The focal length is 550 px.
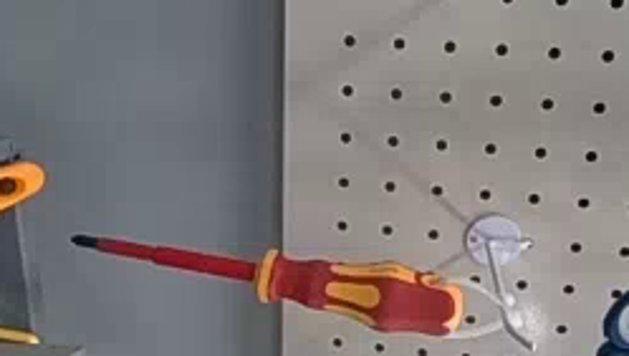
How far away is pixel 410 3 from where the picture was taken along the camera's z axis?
0.987ft

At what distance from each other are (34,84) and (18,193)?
170 millimetres

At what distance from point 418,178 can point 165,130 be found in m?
0.18

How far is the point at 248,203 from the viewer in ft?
1.31

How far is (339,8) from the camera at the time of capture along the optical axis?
0.31 metres

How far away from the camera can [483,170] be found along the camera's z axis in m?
0.32

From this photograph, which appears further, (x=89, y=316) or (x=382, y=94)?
(x=89, y=316)

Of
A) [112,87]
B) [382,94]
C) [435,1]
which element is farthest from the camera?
[112,87]

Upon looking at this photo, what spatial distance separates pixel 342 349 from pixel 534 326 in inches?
5.04

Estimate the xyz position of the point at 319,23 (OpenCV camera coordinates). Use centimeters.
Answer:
(0.3, -9.0, 31.4)

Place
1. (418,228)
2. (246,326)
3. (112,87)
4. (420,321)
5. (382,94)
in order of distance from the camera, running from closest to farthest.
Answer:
(420,321) → (382,94) → (418,228) → (112,87) → (246,326)

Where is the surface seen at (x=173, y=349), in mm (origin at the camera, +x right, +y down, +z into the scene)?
(-112, 138, 456)

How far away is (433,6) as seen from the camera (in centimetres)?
29.9

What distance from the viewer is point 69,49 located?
39.0 cm

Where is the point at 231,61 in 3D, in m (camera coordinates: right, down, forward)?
(-0.056, -0.079, 0.371)

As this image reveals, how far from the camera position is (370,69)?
317 millimetres

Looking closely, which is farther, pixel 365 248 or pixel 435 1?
pixel 365 248

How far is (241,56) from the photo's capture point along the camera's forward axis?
0.37m

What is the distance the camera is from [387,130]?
326mm

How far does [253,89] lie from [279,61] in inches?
1.04

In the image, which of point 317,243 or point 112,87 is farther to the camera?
point 112,87

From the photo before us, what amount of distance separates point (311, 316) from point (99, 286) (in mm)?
183

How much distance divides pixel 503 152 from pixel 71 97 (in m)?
0.30
